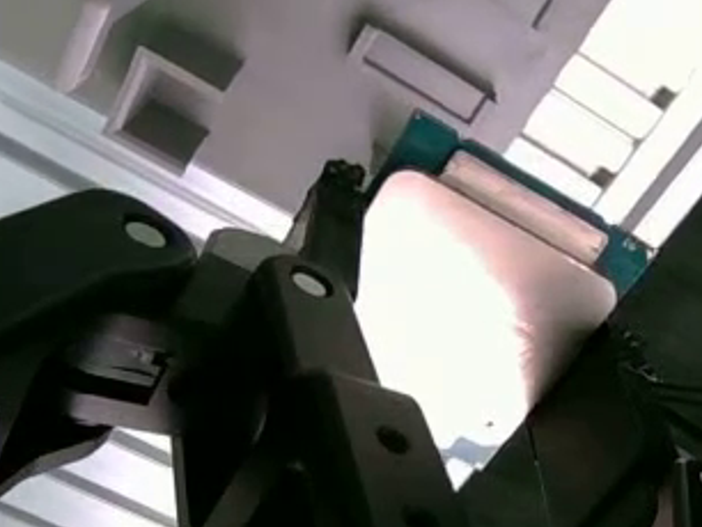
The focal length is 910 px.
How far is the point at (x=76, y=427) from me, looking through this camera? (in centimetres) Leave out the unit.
10.4
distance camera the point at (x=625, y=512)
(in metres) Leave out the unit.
0.122
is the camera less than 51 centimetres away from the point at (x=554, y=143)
yep
